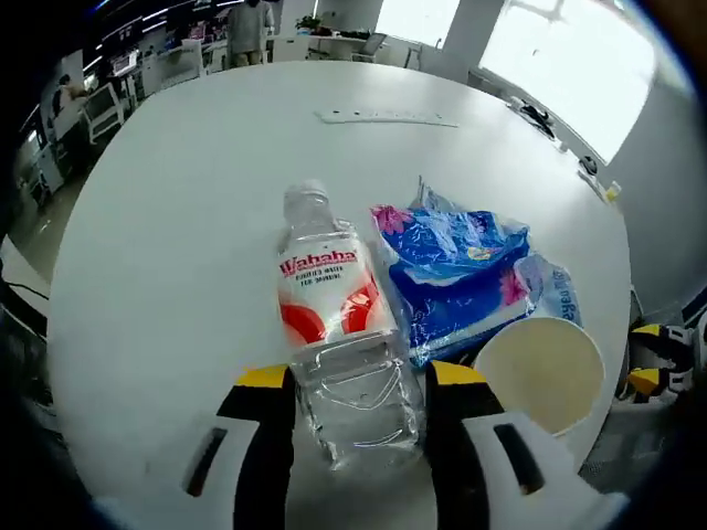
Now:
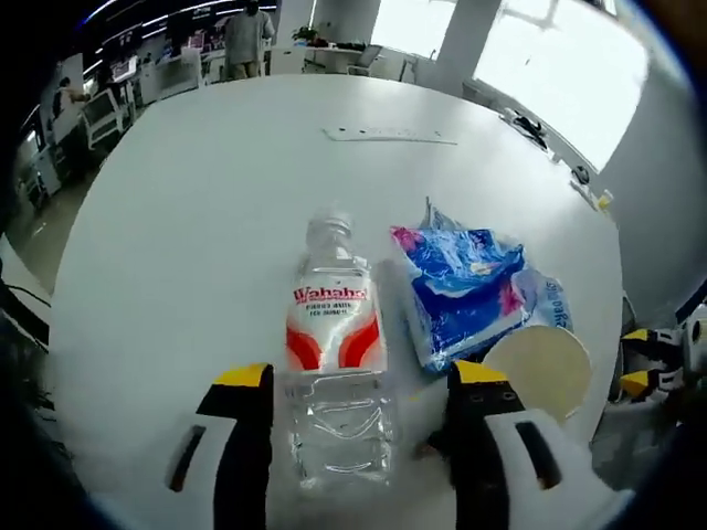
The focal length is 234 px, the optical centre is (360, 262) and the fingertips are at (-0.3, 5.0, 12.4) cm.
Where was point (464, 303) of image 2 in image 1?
[456, 291]
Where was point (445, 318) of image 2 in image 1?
[433, 308]
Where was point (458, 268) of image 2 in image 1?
[453, 253]
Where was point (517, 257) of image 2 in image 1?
[521, 242]
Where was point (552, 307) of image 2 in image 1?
[559, 297]
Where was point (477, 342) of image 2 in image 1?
[471, 335]
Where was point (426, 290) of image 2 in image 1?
[406, 279]
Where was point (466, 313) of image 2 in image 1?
[459, 302]
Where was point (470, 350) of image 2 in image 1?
[463, 343]
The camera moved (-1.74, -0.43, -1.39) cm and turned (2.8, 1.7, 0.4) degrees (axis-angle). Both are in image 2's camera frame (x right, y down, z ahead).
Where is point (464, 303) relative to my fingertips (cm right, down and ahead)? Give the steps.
Match in image 1: (456, 291)
Lens distortion: too large to triangulate
Depth by eye ≈ 15.8 cm
Right of the camera ≈ 7.6 cm
Down from the camera ≈ 3.0 cm
From the fingertips = (right, down, depth) - fingertips = (7.6, 3.0, 15.8) - (-0.3, 5.0, 12.4) = (7.9, -2.0, 3.4) cm
Between the fingers? no
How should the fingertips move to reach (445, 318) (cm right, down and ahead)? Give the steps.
Match in image 1: (433, 308)
Lens distortion: too large to triangulate
Depth by eye ≈ 15.4 cm
Right of the camera ≈ 6.0 cm
Down from the camera ≈ 3.9 cm
From the fingertips = (right, down, depth) - fingertips = (6.0, 3.9, 15.4) - (-0.3, 5.0, 12.4) = (6.3, -1.1, 3.0) cm
Between the fingers? no
